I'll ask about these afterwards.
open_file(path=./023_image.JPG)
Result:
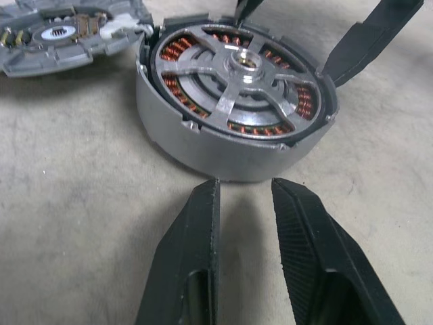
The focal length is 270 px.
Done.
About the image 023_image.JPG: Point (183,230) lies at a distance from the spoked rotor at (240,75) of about 2.7 inches.
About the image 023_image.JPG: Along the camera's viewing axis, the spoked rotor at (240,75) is 4.3 inches out.
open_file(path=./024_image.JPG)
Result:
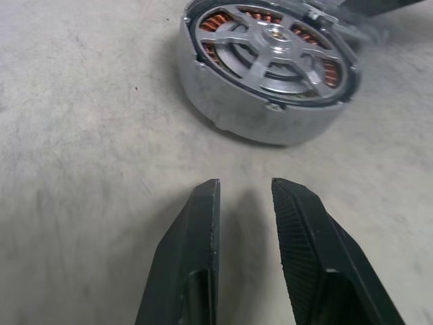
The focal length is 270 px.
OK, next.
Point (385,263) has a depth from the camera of 4.1 inches.
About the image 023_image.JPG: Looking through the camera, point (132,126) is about 4.6 inches away.
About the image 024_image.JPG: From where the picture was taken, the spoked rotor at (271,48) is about 4.6 inches away.
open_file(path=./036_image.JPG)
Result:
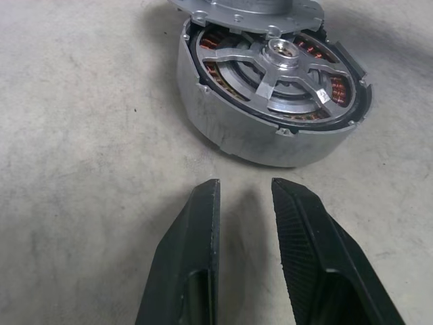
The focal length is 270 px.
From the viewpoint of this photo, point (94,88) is 4.8 inches away.
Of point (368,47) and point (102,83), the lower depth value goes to point (102,83).
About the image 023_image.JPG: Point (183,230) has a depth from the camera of 2.7 inches.
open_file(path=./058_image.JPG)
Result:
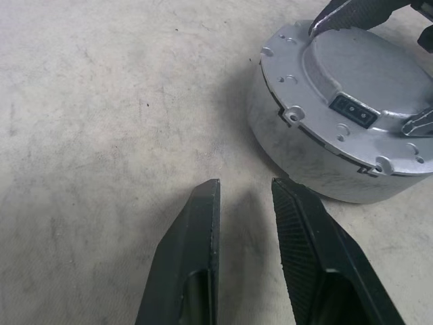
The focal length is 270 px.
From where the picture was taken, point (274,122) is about 4.0 inches away.
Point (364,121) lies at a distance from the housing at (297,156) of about 1.0 inches.
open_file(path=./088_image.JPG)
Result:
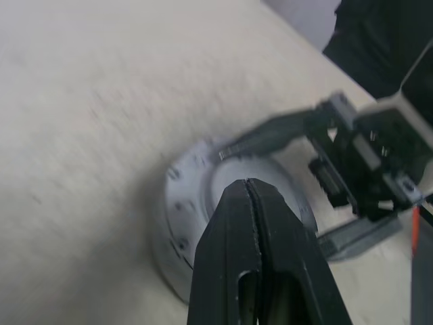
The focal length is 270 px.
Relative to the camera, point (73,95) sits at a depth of 6.7 inches.
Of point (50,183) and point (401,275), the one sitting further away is point (401,275).
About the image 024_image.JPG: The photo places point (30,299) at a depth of 2.9 inches.
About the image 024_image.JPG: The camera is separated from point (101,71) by 5.1 inches.
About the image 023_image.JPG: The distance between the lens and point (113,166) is 4.1 inches.
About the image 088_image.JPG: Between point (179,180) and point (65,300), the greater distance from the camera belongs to point (179,180).
